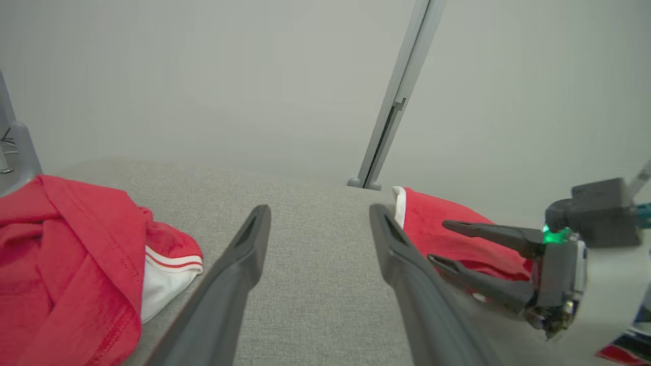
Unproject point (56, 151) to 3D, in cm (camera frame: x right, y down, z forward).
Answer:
(-77.0, -12.6, 67.4)

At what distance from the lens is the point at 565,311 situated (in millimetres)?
172

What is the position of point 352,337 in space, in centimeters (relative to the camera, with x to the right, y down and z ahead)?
(2.2, 11.5, 19.9)

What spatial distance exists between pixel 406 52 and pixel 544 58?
392 mm

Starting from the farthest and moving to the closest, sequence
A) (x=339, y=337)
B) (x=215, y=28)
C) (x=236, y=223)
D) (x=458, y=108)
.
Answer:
(x=458, y=108) > (x=215, y=28) > (x=236, y=223) > (x=339, y=337)

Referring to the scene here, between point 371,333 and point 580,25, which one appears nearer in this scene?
point 371,333

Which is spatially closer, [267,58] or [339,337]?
[339,337]

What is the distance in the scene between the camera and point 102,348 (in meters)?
0.128

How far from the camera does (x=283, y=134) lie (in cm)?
70.8

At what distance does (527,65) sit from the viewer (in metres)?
0.651

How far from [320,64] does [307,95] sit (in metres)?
0.082

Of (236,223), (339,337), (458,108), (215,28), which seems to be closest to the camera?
(339,337)

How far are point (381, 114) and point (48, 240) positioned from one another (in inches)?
27.36

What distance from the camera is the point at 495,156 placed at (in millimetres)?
789

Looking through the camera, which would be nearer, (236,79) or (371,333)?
(371,333)

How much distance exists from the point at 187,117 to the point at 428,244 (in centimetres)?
67.1

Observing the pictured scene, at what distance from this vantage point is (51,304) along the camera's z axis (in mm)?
132

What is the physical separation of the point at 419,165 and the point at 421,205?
1.687 feet

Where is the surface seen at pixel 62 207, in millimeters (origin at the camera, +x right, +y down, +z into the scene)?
(-191, 9, 172)

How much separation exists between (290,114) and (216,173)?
34.9 centimetres

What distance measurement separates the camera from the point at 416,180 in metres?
0.815

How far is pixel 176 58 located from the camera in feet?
1.926

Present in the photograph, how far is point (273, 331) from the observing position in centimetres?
19.0
